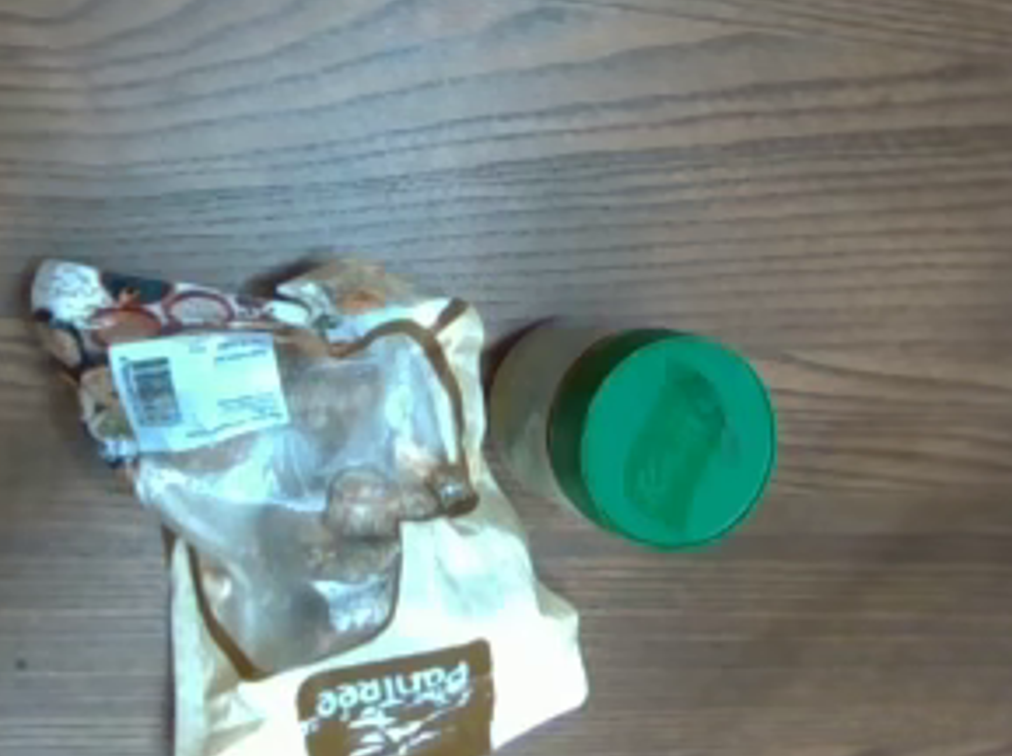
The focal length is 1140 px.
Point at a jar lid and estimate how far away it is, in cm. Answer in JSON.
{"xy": [660, 414], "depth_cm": 34.1}
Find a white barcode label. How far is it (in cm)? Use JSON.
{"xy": [194, 379], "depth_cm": 34.6}
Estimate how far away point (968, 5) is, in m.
0.450
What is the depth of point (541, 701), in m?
0.414
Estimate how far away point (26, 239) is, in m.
0.371
